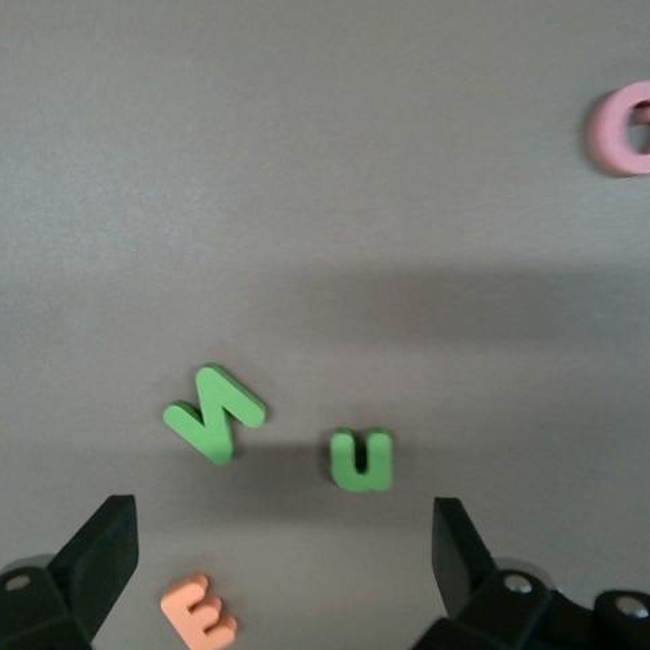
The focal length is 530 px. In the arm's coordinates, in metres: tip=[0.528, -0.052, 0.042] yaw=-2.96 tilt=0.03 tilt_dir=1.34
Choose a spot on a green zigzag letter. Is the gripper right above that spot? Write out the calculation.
Green zigzag letter: at (224, 398)
Going straight down, the gripper lands at: (293, 467)
Error right in the picture ≈ -0.026 m
Error up in the picture ≈ 0.031 m
Picture right, in the arm's axes = (cos(yaw), sin(yaw)) = (cos(-2.96), sin(-2.96)) = (-0.984, -0.181)
Picture up, in the arm's axes = (-sin(yaw), cos(yaw)) = (0.181, -0.984)
Move = error right · picture right + error up · picture up = -0.026 · (-0.984, -0.181) + 0.031 · (0.181, -0.984) = (0.031, -0.026) m
Target = tip + move = (0.528, -0.052) + (0.031, -0.026) = (0.559, -0.078) m
Distance to move = √(0.031² + (-0.026)²) = 0.040 m
Lined up (within 0.02 m)? 0.040 ≥ 0.02, so no
